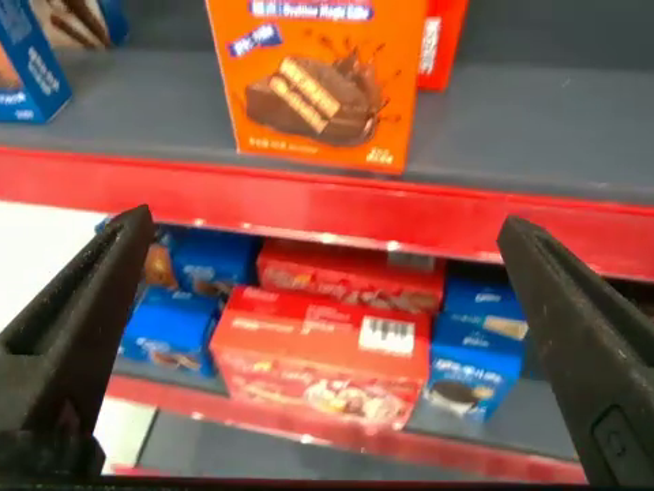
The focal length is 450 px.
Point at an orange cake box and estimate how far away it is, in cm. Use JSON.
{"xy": [319, 56], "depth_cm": 21.9}
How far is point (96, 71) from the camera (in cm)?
36.4
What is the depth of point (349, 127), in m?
0.245
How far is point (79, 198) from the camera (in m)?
0.316
